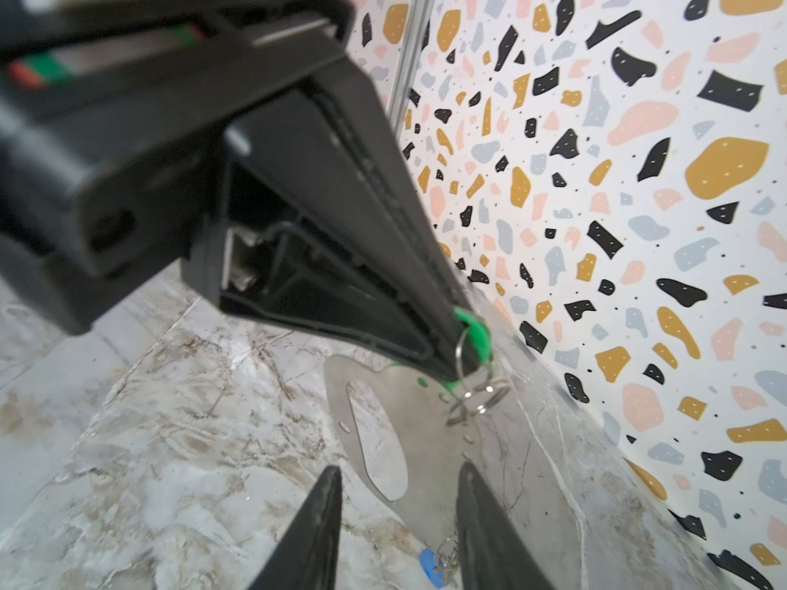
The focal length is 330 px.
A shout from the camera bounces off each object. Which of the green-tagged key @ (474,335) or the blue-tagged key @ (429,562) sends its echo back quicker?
the green-tagged key
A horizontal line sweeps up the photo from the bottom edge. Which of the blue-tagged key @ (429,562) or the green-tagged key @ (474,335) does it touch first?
the blue-tagged key
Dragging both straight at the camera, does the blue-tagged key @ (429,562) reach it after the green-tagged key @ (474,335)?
yes
